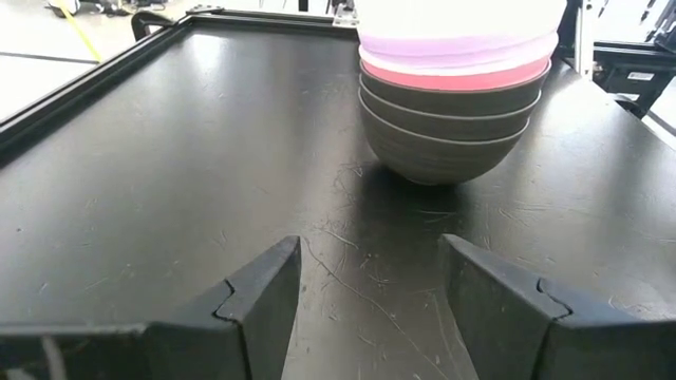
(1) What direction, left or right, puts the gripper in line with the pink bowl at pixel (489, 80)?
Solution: Right
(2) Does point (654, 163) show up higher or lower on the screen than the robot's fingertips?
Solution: Higher
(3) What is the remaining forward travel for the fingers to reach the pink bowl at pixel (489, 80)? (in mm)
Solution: 145 millimeters
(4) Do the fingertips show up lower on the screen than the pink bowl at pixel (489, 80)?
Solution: Yes
